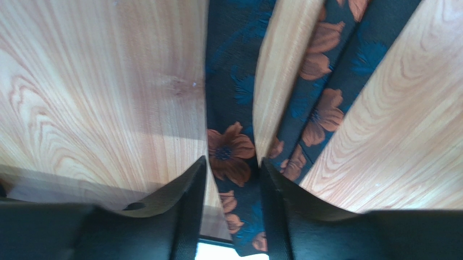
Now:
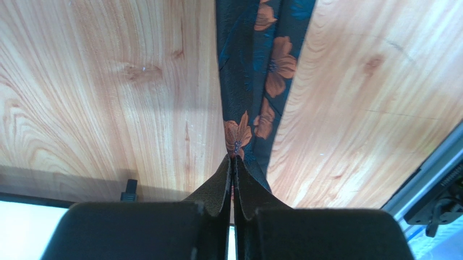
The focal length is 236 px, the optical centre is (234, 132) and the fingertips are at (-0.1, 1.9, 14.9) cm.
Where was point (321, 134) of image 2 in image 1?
[384, 166]
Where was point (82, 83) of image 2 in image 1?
[119, 95]
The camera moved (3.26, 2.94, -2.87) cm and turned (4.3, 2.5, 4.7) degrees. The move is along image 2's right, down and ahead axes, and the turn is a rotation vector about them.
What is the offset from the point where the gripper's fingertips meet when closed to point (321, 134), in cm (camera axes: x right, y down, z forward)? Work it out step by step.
Same point in image 1: (384, 166)
Lens distortion: small
With the camera's turn undone = (384, 166) rotated by (-4.3, -2.5, -4.7) degrees = (374, 171)
Parallax in x = 374 - 321 = 53 px
Pixels from centre = 374 - 234 = 140 px
Depth = (focal length · move right - pixels from centre · move ahead) / parallax = (236 · 3.26 - 140 · (-2.87)) / 53 = (769.36 - (-401.8)) / 53 = 1171.16 / 53 = 22.1 cm
Right of the camera = (x - centre x) · depth / focal length = (321 - 234) · 22.1 / 236 = 8.1 cm
Down from the camera = (y - centre y) · depth / focal length = (134 - 132) · 22.1 / 236 = 0.2 cm
Offset = (right, down, depth) - fingertips = (8.1, 0.2, 22.1) - (-0.1, 1.9, 14.9) = (8.2, -1.7, 7.2) cm
Between the fingers? no
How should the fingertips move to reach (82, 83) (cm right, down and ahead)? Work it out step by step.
Same point in image 1: (119, 95)
Lens distortion: small
With the camera's turn undone = (119, 95) rotated by (-4.3, -2.5, -4.7) degrees = (105, 122)
Parallax in y = 122 - 83 = 39 px
Pixels from centre = 122 - 132 = -10 px
Depth = (focal length · move down - pixels from centre · move ahead) / parallax = (236 · 2.94 - (-10) · (-2.87)) / 39 = (693.84 - 28.7) / 39 = 665.14 / 39 = 17.1 cm
Right of the camera ≈ -11.2 cm
Down from the camera ≈ -3.6 cm
Offset = (right, down, depth) - fingertips = (-11.2, -3.6, 17.1) - (-0.1, 1.9, 14.9) = (-11.1, -5.5, 2.2) cm
Between the fingers? no
